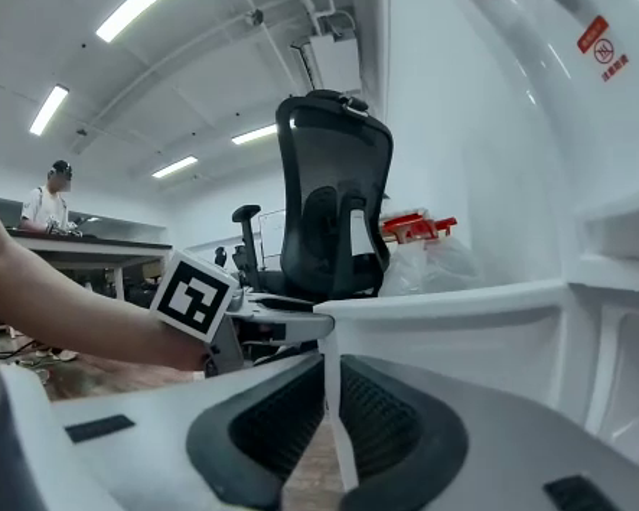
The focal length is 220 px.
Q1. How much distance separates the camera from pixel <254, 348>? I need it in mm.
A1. Roughly 231 mm from the viewpoint.

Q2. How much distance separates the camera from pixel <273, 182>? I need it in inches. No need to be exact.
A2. Roughly 182 in from the viewpoint.

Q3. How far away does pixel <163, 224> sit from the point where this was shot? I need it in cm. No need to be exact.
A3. The depth is 520 cm.

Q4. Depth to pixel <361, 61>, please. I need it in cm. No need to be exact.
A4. It's 227 cm away.

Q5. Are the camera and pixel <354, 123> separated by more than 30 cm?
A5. yes

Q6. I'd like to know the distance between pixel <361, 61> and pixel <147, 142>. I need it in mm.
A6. My estimate is 4145 mm.

